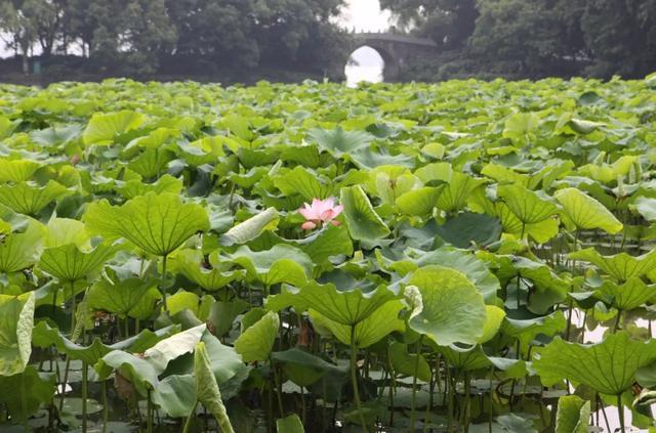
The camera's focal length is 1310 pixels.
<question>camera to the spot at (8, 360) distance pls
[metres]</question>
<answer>The depth of the spot at (8, 360) is 4.71 m.</answer>
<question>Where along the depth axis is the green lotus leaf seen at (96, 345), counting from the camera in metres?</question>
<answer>Measured from the camera, the green lotus leaf seen at (96, 345) is 4.81 m away.</answer>
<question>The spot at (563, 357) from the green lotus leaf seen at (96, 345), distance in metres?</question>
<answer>Straight-line distance, the spot at (563, 357) to the green lotus leaf seen at (96, 345): 1.72 m.</answer>
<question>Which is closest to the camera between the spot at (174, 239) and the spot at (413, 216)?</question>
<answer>Of the spot at (174, 239) and the spot at (413, 216), nearest the camera position is the spot at (174, 239).</answer>
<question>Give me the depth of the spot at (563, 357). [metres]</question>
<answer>The z-distance from the camera to the spot at (563, 357) is 4.86 m.</answer>
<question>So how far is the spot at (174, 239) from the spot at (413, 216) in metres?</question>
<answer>The direct distance between the spot at (174, 239) and the spot at (413, 216) works out to 1.75 m.</answer>
